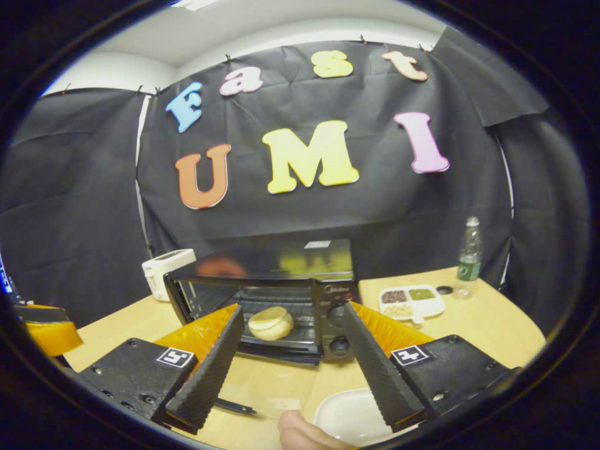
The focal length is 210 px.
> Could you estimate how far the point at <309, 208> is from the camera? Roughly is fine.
around 30 inches
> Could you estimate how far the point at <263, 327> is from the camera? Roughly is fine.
around 11 inches
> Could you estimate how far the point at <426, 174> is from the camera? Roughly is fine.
around 24 inches
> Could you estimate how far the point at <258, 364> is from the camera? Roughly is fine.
around 11 inches
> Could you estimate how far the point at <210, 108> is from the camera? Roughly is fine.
around 33 inches
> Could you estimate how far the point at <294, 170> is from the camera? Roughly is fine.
around 31 inches
